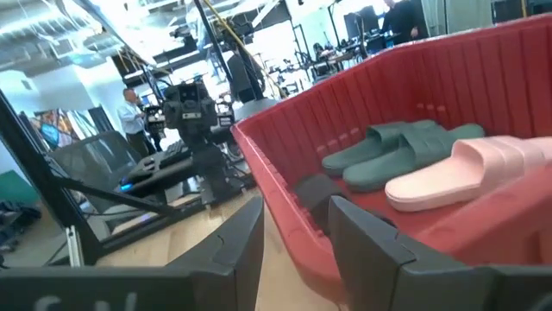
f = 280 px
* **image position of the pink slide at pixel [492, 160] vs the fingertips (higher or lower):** Higher.
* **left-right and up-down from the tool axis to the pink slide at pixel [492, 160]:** 28.5 cm right, then 8.1 cm down.
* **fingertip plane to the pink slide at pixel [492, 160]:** 25.8 cm.
